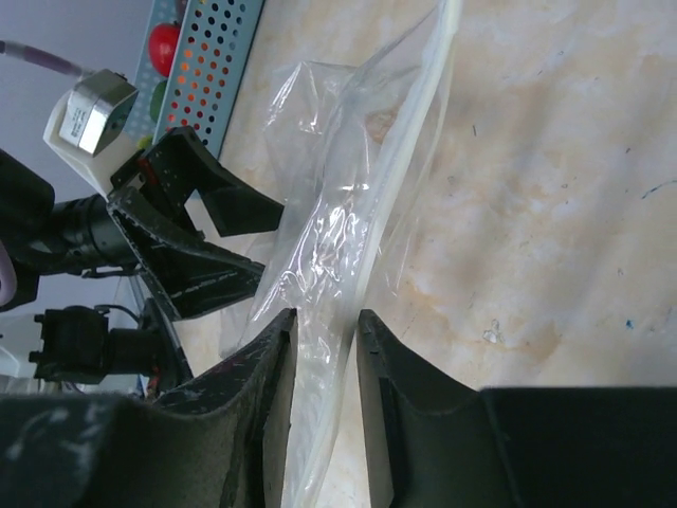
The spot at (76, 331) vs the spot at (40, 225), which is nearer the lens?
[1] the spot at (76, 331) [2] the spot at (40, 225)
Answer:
2
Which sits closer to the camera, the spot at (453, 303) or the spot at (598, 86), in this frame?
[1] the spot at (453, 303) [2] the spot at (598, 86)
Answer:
2
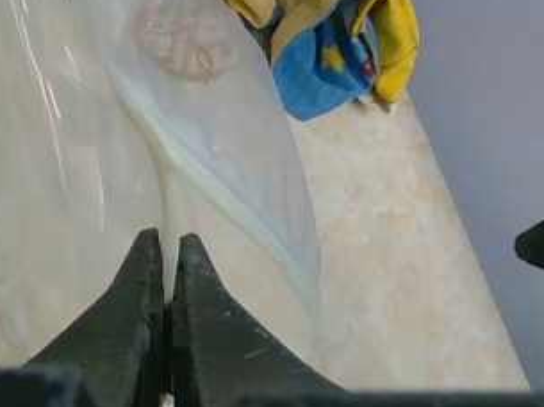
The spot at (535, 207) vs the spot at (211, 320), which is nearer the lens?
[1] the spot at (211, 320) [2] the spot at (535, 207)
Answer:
1
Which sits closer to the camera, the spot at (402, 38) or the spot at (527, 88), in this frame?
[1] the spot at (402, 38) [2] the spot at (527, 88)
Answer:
1
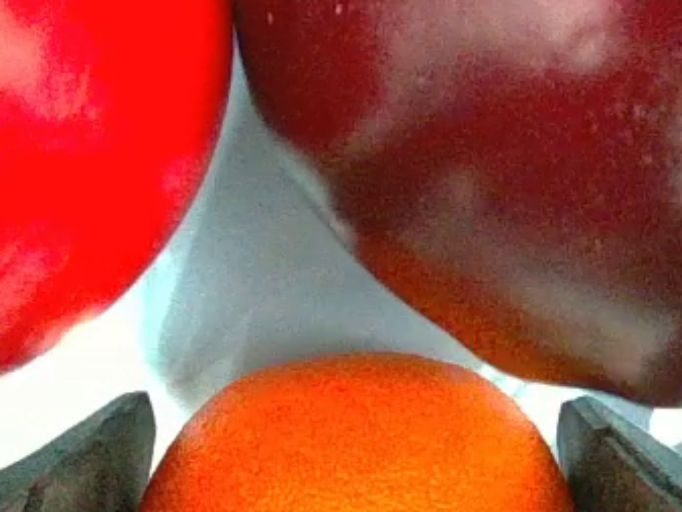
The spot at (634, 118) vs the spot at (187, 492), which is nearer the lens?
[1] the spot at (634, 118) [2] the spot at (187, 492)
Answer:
1
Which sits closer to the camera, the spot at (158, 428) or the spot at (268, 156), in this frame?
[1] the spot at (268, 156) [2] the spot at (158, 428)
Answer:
1
